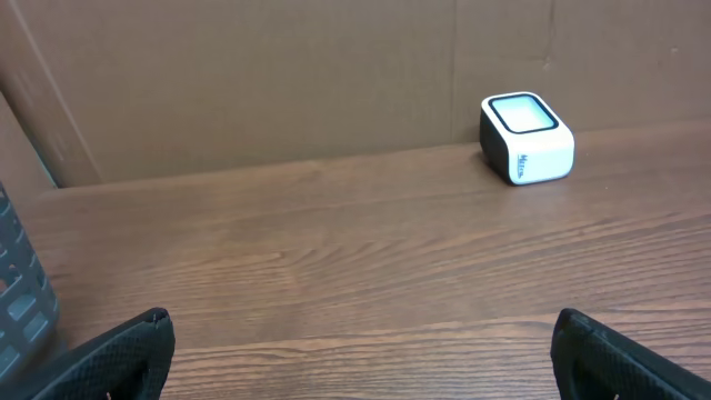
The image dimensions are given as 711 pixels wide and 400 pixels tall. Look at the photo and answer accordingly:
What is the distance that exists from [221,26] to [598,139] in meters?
0.62

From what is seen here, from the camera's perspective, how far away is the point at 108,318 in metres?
0.35

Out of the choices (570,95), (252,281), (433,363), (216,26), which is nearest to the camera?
(433,363)

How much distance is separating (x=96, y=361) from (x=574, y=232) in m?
0.43

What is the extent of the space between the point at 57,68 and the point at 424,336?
70.0cm

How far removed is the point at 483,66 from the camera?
1.880 feet

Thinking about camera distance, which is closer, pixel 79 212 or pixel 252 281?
pixel 252 281

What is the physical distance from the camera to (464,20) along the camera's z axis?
540 millimetres

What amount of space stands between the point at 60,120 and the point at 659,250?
88.4cm

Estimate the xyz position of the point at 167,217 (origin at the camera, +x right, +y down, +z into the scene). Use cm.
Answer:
(-27.2, 2.2, 51.4)

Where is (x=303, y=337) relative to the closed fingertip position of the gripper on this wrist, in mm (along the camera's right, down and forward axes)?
(-44, 82, 211)

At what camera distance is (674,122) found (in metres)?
0.60

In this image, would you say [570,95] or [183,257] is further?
[570,95]

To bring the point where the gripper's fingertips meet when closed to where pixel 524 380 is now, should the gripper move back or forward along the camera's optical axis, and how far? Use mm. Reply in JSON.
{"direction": "forward", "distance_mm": 157}

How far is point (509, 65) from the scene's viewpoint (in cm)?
57.2

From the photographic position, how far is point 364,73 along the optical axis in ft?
1.91

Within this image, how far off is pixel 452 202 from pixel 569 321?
0.39 m

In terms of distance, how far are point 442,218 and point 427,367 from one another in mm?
202

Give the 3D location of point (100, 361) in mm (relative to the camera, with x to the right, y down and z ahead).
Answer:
(-51, 32, 71)

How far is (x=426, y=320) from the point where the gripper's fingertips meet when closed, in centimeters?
23.0

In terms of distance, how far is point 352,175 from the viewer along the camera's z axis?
1.856 feet

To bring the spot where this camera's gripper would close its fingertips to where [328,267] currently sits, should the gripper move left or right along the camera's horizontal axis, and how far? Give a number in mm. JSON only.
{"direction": "left", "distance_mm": 29}

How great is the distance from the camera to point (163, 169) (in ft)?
2.20

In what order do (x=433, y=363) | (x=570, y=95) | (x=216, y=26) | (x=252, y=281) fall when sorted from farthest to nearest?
(x=570, y=95), (x=216, y=26), (x=252, y=281), (x=433, y=363)

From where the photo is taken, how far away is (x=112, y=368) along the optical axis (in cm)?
7.4

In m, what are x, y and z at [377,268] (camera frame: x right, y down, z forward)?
(0.021, 0.069, 0.372)

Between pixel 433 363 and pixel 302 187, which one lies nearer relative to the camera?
pixel 433 363
